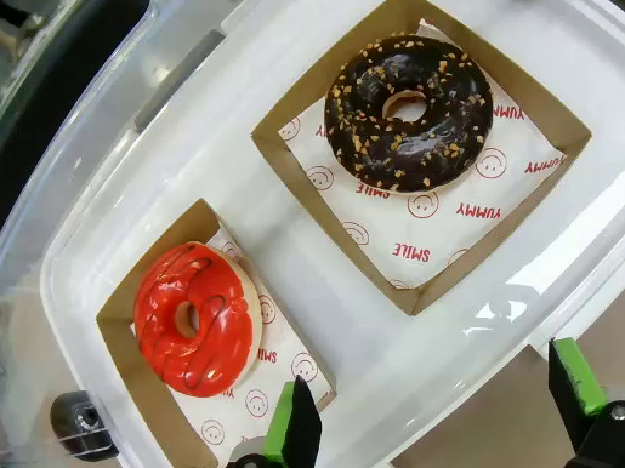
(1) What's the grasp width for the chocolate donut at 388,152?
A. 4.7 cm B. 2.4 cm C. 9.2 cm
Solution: C
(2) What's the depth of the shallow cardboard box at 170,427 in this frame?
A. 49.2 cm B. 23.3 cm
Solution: B
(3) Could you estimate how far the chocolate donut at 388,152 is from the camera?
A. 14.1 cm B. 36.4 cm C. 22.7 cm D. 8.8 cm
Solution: C
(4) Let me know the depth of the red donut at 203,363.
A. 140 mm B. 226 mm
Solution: B
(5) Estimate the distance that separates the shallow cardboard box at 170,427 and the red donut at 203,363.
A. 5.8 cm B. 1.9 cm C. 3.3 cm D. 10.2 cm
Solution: A
